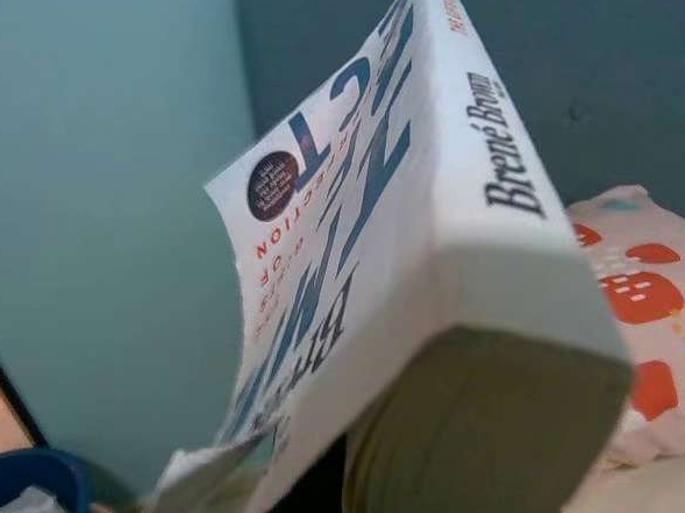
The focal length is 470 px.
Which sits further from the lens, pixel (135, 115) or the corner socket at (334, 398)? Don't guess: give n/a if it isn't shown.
n/a
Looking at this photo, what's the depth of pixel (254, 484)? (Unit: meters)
0.084 meters
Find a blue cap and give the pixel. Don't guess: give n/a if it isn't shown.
n/a
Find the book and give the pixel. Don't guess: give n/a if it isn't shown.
(418, 219)
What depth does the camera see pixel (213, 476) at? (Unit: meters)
0.090 meters
